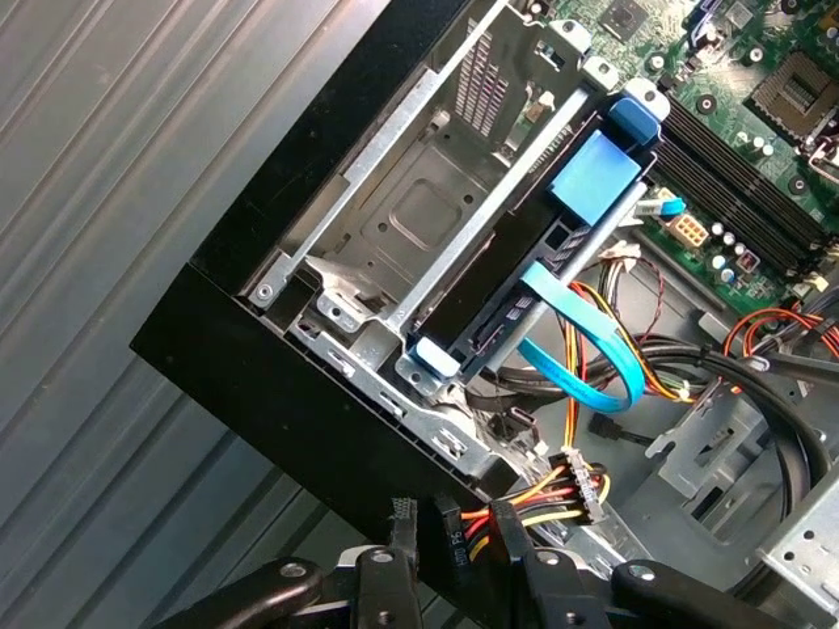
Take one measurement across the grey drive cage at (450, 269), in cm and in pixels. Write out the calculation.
Real span ≈ 14.1 cm
Endpoints: (358, 388), (611, 64)
Span in the image = √((611 - 358)² + (388 - 64)²) = 411 px
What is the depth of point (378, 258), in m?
0.337
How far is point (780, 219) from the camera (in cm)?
31.1
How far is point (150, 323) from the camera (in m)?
0.168
